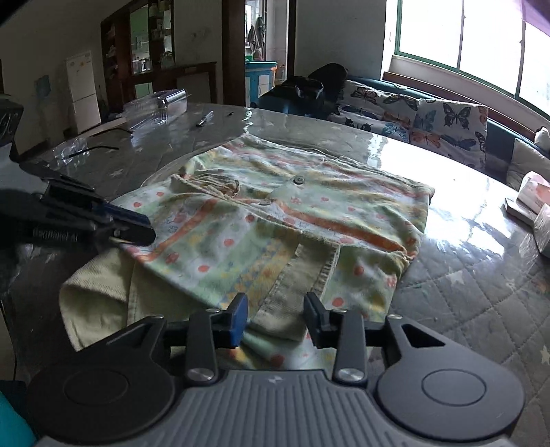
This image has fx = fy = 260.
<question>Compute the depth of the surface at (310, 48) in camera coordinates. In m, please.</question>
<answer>It's roughly 1.740 metres from the lens.</answer>
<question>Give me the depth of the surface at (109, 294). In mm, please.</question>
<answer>Depth: 161 millimetres.</answer>
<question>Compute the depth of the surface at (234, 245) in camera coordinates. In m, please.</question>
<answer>Its depth is about 0.216 metres.</answer>
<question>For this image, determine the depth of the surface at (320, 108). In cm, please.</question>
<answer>Depth: 158.8 centimetres.</answer>
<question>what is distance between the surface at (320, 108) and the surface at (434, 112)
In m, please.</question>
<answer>Approximately 0.822 metres.</answer>
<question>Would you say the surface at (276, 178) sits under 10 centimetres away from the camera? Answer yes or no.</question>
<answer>no</answer>
